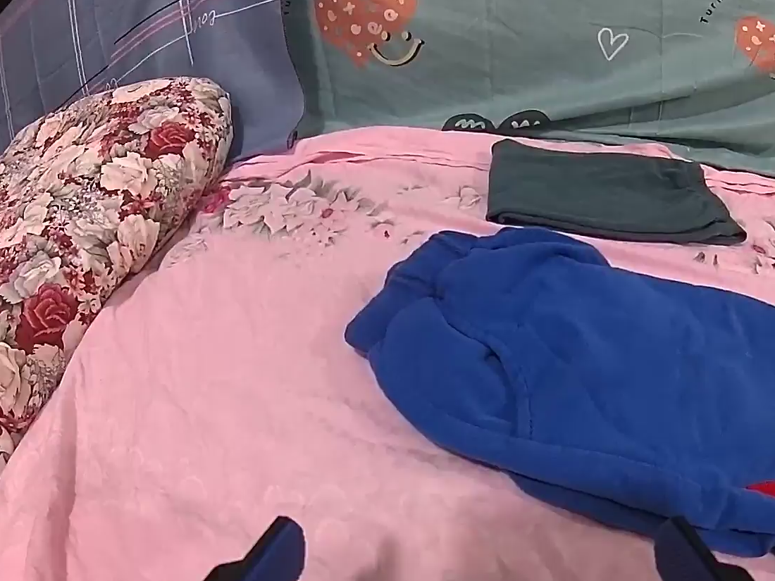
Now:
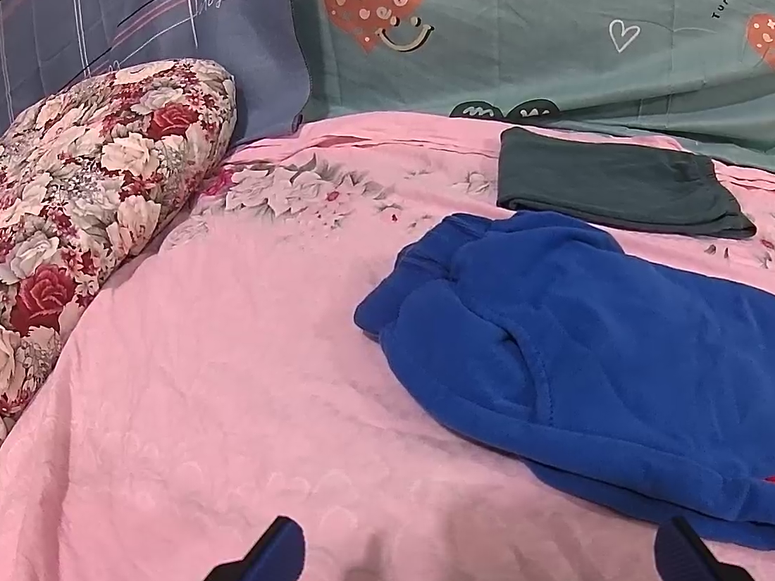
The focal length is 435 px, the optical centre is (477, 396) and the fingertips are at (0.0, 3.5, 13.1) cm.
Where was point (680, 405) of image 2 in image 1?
[661, 416]
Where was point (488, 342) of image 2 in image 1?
[472, 359]
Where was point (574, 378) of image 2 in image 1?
[555, 393]
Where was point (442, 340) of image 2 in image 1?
[428, 358]
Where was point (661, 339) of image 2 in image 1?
[645, 351]
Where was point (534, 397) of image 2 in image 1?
[515, 412]
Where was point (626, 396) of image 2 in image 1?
[607, 409]
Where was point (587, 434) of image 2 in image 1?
[567, 447]
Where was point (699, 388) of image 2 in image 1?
[681, 399]
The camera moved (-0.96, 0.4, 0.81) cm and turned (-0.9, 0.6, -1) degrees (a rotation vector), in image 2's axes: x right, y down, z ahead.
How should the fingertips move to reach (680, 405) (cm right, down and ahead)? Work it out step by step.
Same point in image 1: (661, 416)
Lens distortion: too large to triangulate
Depth by eye ≈ 19.0 cm
Right of the camera ≈ 9.7 cm
Down from the camera ≈ 0.4 cm
From the fingertips = (right, down, depth) - fingertips = (9.7, 0.4, 19.0) - (0.0, 3.5, 13.1) = (9.7, -3.1, 5.9) cm
Between the fingers? no
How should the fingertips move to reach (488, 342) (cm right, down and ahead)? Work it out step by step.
Same point in image 1: (472, 359)
Lens distortion: small
With the camera's turn undone = (472, 359) rotated by (0.9, -0.6, 1) degrees = (468, 352)
Shift in x = 468 - 488 = -20 px
Pixels from centre = 468 - 477 = -9 px
Depth = (focal length · move right - pixels from centre · move ahead) / shift = (435 · (-0.96) - (-9) · 0.81) / (-20) = (-417.6 - (-7.29)) / (-20) = -410.31 / (-20) = 20.5 cm
Right of the camera = (x - centre x) · depth / focal length = (488 - 477) · 20.5 / 435 = 0.5 cm
Down from the camera = (y - centre y) · depth / focal length = (342 - 396) · 20.5 / 435 = -2.5 cm
From the fingertips = (right, down, depth) - fingertips = (0.5, -2.5, 20.5) - (0.0, 3.5, 13.1) = (0.5, -6.0, 7.4) cm
Between the fingers? no
